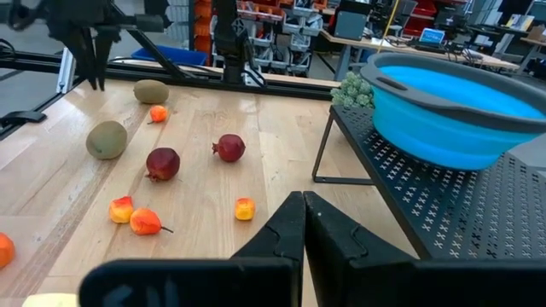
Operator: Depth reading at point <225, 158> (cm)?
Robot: 47.1 centimetres
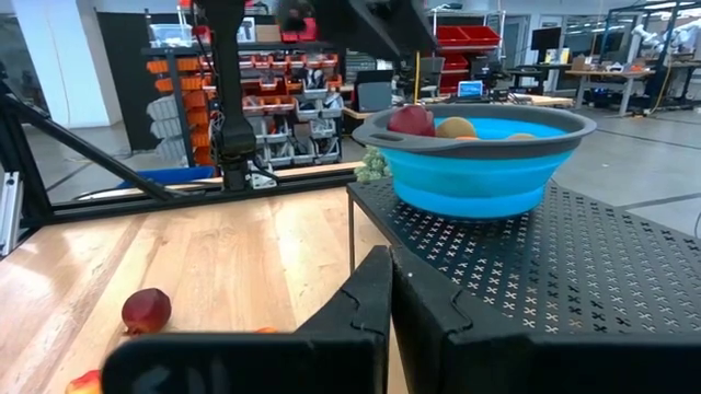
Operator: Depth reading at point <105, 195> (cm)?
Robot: 75.3 centimetres
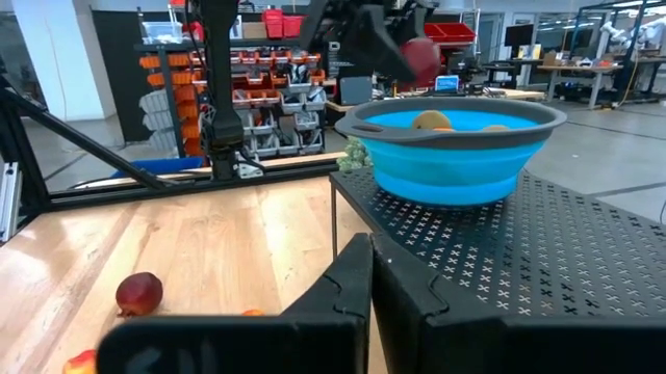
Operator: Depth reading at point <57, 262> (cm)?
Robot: 49.6 centimetres
